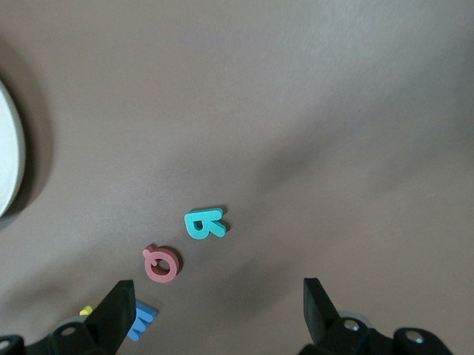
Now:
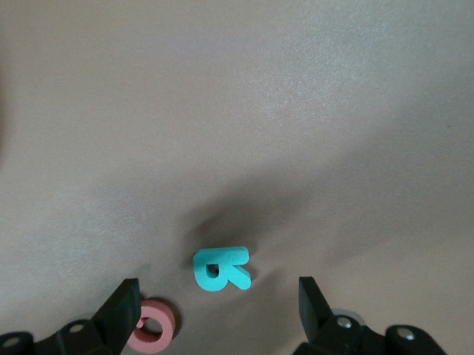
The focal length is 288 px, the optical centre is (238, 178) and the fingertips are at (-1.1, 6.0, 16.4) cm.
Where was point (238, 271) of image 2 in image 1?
[215, 225]
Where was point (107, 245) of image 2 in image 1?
[128, 212]
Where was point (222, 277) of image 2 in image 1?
[205, 229]
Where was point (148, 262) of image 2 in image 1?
[156, 223]
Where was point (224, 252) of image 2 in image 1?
[205, 212]
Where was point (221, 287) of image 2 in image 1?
[205, 236]
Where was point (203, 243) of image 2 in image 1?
[192, 206]
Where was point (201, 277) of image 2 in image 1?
[191, 230]
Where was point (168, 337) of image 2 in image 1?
[174, 272]
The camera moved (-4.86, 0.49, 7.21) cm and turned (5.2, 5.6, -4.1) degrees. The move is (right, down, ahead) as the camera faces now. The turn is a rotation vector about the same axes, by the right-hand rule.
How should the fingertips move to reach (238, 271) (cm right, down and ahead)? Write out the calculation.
Match in image 1: (215, 225)
Lens distortion: small
Without the rotation = (215, 225) rotated by (-5.2, -5.6, 4.1) degrees = (181, 250)
Shift in x = 181 - 238 = -57 px
Pixels from centre = 181 - 238 = -57 px
Depth = (focal length * move right - pixels from centre * move ahead) / shift = (288 * (-4.86) - (-57) * 7.21) / (-57) = (-1399.68 - (-410.97)) / (-57) = -988.71 / (-57) = 17.3 cm
Right of the camera = (x - centre x) * depth / focal length = (238 - 238) * 17.3 / 288 = 0.0 cm
Down from the camera = (y - centre y) * depth / focal length = (271 - 178) * 17.3 / 288 = 5.6 cm
From the fingertips = (right, down, depth) - fingertips = (0.0, 5.6, 17.3) - (-1.1, 6.0, 16.4) = (1.1, -0.4, 0.9) cm
Would closing now pinch that exact spot? maybe
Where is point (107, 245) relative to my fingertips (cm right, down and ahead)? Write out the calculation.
Match in image 1: (128, 212)
Lens distortion: small
Without the rotation = (128, 212) rotated by (-5.2, -5.6, 4.1) degrees = (89, 231)
Shift in x = 89 - 107 = -18 px
Pixels from centre = 89 - 238 = -149 px
Depth = (focal length * move right - pixels from centre * move ahead) / shift = (288 * (-4.86) - (-149) * 7.21) / (-18) = (-1399.68 - (-1074.29)) / (-18) = -325.39 / (-18) = 18.1 cm
Right of the camera = (x - centre x) * depth / focal length = (107 - 238) * 18.1 / 288 = -8.2 cm
Down from the camera = (y - centre y) * depth / focal length = (245 - 178) * 18.1 / 288 = 4.2 cm
From the fingertips = (right, down, depth) - fingertips = (-8.2, 4.2, 18.1) - (-1.1, 6.0, 16.4) = (-7.1, -1.8, 1.7) cm
Would closing now pinch that exact spot? no
